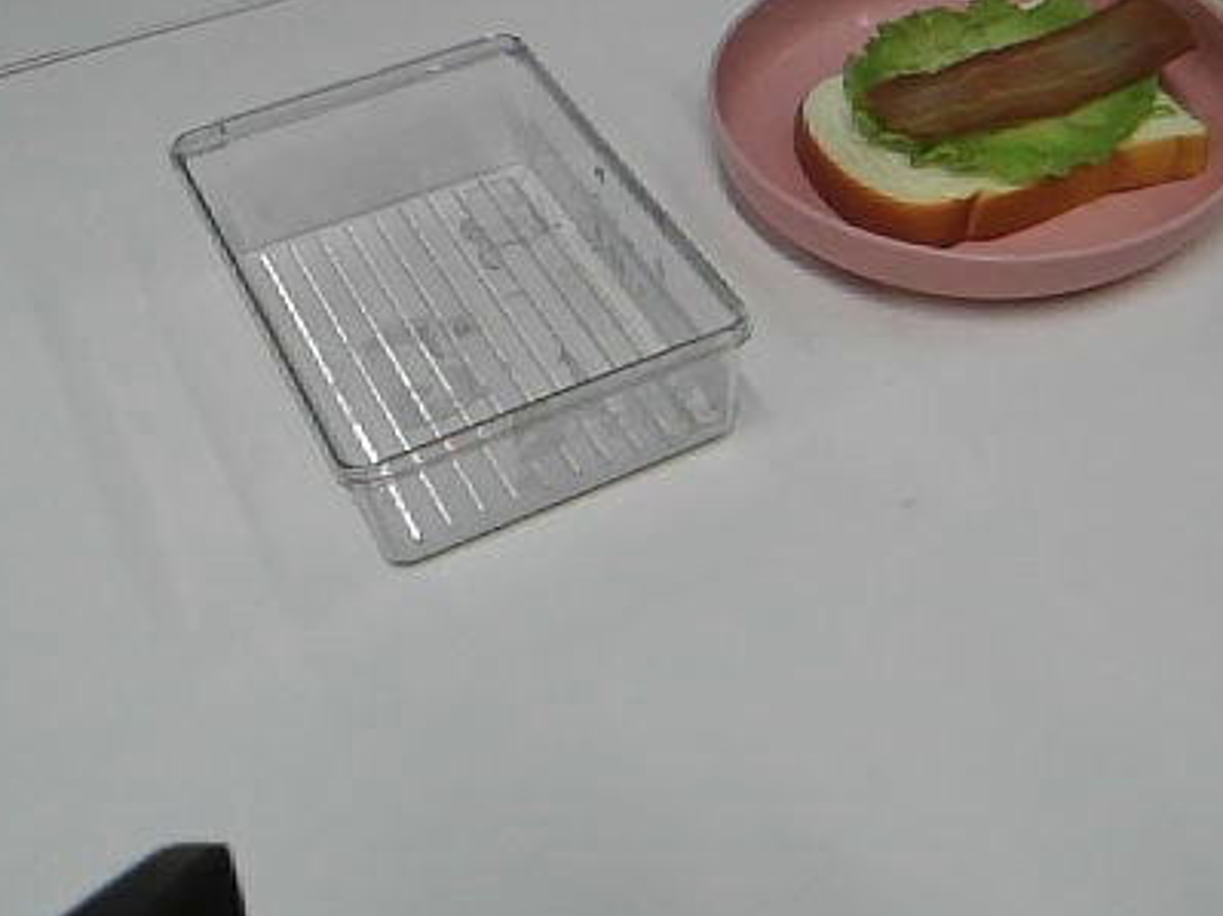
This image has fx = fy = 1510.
> How far away does the sandwich near column 994, row 114 sit from the point where this was shot? I need it in millimeters. Roughly is fine.
About 553 mm from the camera.
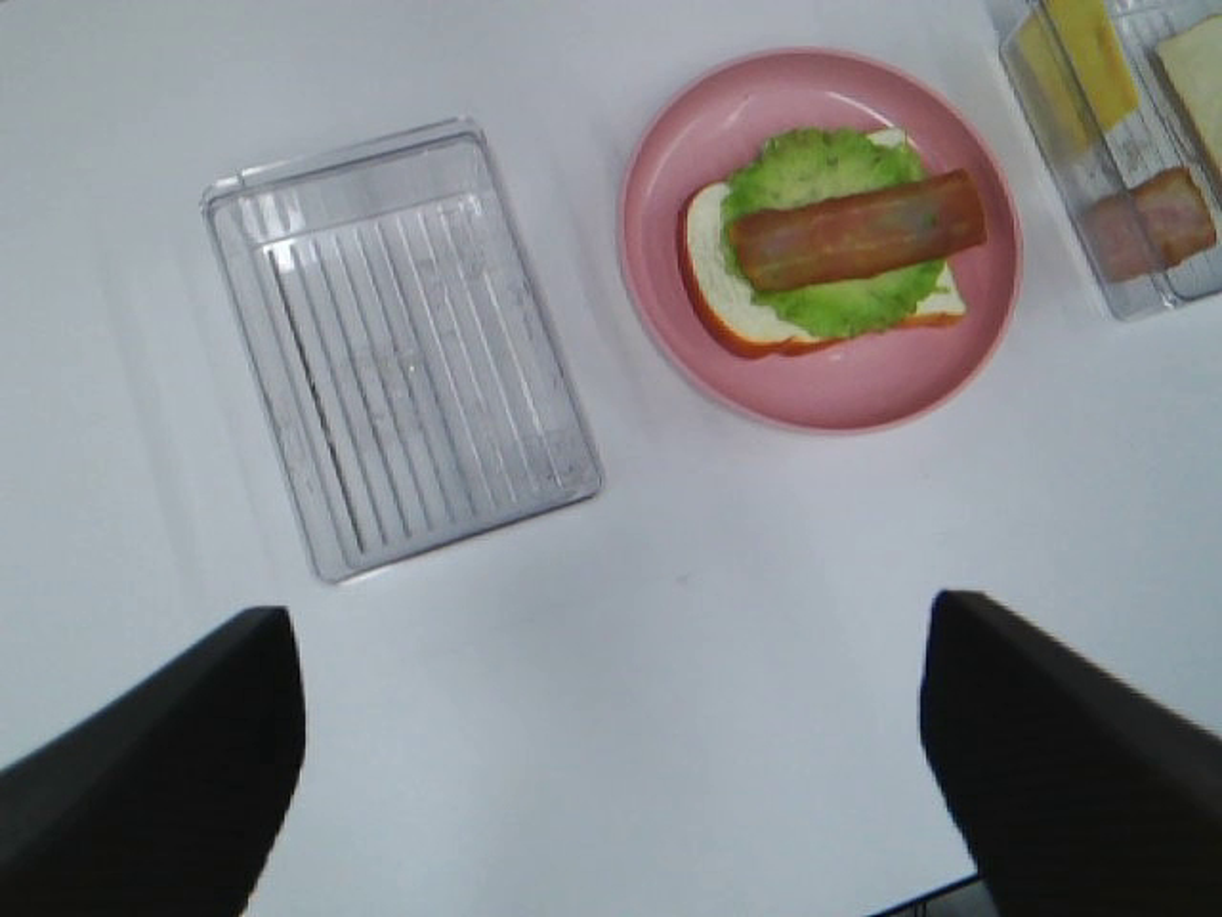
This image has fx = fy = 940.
> How far away does the pink plate near column 875, row 381 sit from the point where this was shot? I need it in millimeters. Roughly is fine.
About 489 mm from the camera.
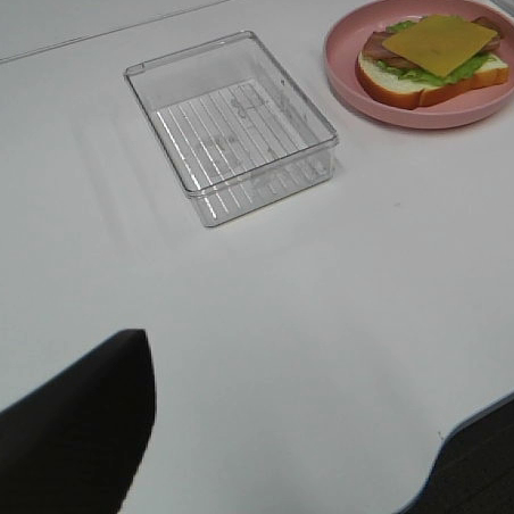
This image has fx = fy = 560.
> How far away does the cheese near column 439, row 42 sit from the point where this was shot? I need it in millimeters. Roughly is fine.
About 567 mm from the camera.
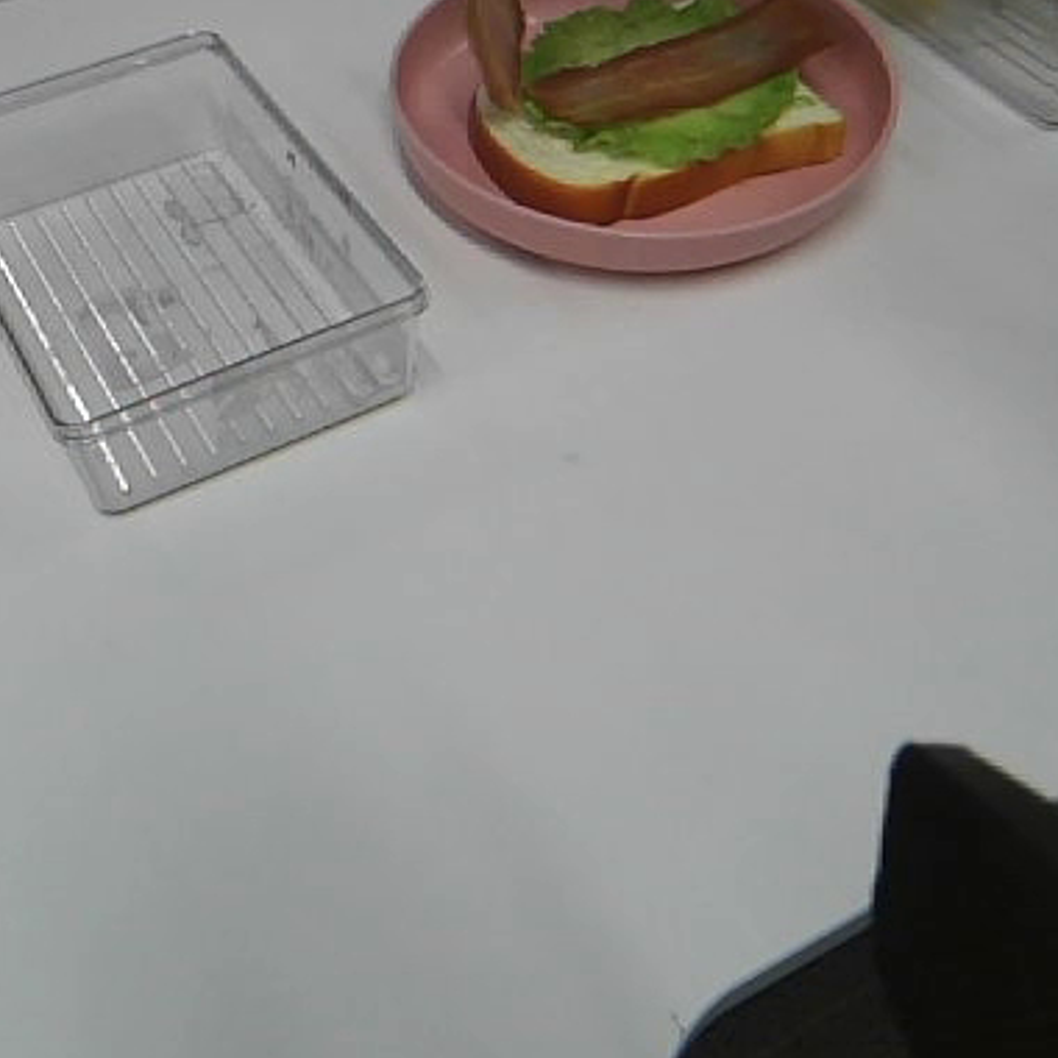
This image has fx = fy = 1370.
> How far away does the pink plate near column 761, row 215 sit from the point where this was shot? I need it in millimeters. Roughly is fine.
About 549 mm from the camera.
